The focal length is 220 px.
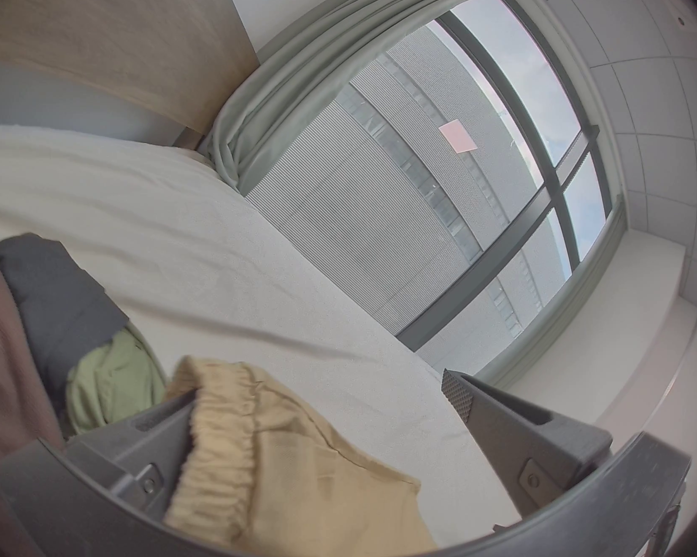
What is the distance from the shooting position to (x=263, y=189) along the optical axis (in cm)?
96.5

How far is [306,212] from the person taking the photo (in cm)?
105.6

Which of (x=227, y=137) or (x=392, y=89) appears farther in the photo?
(x=392, y=89)

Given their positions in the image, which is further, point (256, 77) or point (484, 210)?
point (484, 210)

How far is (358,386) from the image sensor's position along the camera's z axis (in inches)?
19.64

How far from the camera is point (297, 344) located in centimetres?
43.1

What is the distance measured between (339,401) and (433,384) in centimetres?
92.9

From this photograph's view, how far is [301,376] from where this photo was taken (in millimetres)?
370

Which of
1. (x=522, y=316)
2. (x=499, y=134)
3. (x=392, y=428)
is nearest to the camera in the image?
(x=392, y=428)

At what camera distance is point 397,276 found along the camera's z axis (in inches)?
51.15

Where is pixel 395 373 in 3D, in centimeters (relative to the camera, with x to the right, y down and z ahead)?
(17.7, 35.8, 78.2)

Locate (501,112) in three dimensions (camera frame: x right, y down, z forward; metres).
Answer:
(0.992, -1.038, 1.004)

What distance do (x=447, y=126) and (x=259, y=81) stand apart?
38.53 inches

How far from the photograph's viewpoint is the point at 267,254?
0.656 m

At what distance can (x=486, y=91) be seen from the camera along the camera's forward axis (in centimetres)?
94.2

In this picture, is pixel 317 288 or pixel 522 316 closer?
pixel 317 288

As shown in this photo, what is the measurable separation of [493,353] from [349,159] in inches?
69.48

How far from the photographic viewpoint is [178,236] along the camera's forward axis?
0.342 m

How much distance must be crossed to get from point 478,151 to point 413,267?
2.694 ft

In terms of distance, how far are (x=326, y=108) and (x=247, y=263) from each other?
86.6 cm

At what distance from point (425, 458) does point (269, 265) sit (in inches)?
26.46

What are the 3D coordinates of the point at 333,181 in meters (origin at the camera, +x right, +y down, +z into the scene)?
(-0.073, -0.477, 1.021)

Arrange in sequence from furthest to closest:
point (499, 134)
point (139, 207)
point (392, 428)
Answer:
point (499, 134) → point (392, 428) → point (139, 207)
